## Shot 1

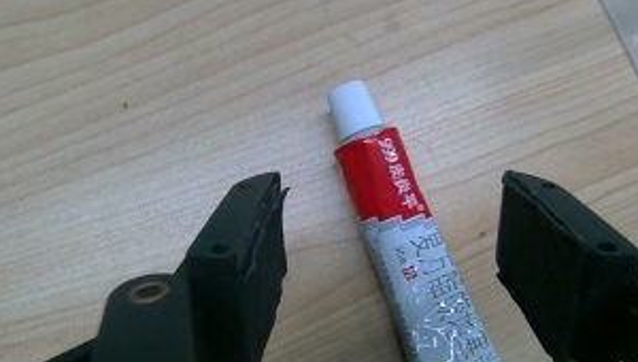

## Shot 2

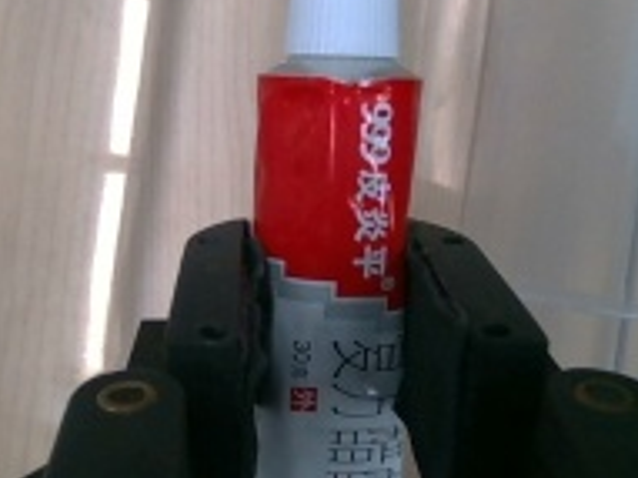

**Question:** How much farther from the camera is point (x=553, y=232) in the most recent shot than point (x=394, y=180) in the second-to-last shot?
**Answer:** 0.079 m

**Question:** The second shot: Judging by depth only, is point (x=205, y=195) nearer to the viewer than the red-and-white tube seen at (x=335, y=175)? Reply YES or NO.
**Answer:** NO

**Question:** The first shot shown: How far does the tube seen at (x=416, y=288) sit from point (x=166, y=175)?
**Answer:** 0.089 m

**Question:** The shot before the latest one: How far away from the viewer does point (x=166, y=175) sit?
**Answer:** 0.158 m

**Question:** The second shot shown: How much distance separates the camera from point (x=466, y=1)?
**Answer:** 0.212 m

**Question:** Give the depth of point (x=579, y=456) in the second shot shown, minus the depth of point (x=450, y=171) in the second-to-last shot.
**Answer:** -0.093 m

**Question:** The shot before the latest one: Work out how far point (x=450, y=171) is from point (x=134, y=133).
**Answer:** 0.109 m

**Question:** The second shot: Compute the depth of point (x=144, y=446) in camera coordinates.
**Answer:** 0.064 m

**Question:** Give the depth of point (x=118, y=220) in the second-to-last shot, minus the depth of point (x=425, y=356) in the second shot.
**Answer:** 0.065 m

